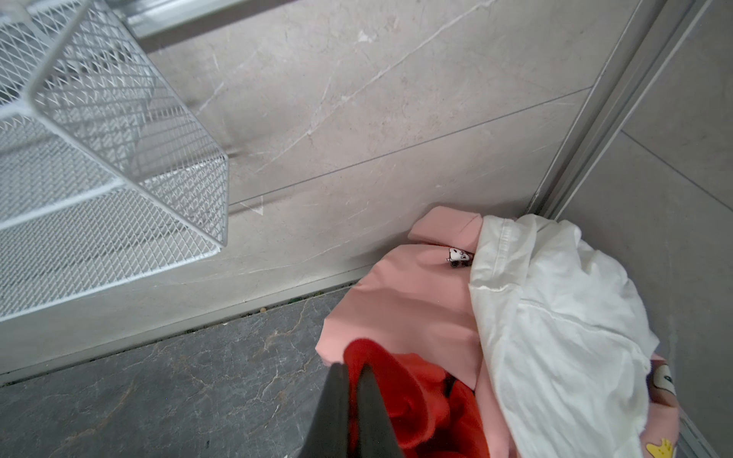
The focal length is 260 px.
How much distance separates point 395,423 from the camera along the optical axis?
0.095m

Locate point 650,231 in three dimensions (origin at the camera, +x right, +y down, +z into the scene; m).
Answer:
(0.380, 0.003, 0.325)

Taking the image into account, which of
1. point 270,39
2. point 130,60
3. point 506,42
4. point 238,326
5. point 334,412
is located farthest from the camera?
point 238,326

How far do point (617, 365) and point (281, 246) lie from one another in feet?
1.383

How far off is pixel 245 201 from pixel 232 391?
0.303 meters

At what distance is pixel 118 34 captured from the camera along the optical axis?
0.516 ft

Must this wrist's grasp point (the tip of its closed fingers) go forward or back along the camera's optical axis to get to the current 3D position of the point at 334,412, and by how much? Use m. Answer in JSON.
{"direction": "back", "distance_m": 0.025}

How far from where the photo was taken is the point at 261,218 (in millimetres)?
359

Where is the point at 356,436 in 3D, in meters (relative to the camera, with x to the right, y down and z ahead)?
(0.001, 0.051, 0.067)

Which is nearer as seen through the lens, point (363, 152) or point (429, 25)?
point (429, 25)

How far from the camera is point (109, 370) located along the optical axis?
1.600ft

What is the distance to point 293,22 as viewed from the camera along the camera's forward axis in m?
0.202

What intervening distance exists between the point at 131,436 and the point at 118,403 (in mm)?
68

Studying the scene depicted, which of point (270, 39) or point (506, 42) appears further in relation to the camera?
point (506, 42)

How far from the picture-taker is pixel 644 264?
1.126ft

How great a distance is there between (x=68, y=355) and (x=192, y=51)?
684 millimetres

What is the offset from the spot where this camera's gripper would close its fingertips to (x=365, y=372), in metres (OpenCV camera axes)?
(0.006, -0.005, -0.008)

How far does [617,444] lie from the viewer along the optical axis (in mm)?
233

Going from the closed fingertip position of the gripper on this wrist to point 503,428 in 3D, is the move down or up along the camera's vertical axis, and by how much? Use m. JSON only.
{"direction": "down", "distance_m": 0.134}

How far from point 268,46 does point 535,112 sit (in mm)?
317

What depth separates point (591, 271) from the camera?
28.6 cm

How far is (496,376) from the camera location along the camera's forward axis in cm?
26.9

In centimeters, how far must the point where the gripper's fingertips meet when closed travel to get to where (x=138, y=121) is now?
17.8

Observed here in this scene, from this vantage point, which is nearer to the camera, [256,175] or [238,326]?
[256,175]

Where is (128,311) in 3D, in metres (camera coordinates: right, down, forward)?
(-0.406, 0.141, 0.468)

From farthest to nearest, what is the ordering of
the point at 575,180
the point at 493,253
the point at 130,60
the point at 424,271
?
the point at 575,180
the point at 424,271
the point at 493,253
the point at 130,60

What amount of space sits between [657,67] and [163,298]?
735 millimetres
